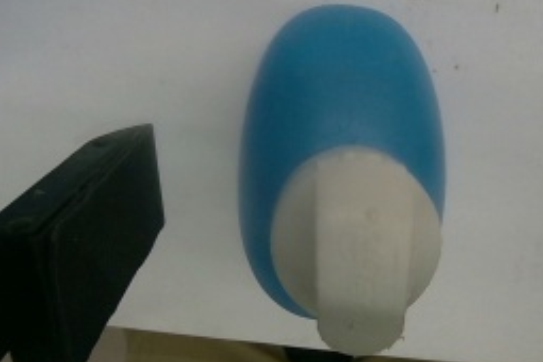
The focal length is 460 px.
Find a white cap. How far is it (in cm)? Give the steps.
Position in the image: (354, 224)
Endpoints: (301, 166), (406, 308)
Apparent span = sqrt((406 - 301)**2 + (308 - 166)**2) = 177 px
Physical span ~ 3.2 cm
Distance from the camera = focal length * physical span / apparent span = 460 * 3.2 / 177 = 8.3 cm
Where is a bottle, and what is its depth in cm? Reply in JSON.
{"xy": [341, 147], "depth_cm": 9.6}
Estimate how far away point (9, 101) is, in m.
0.26
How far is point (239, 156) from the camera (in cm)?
27.5
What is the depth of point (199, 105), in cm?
27.0
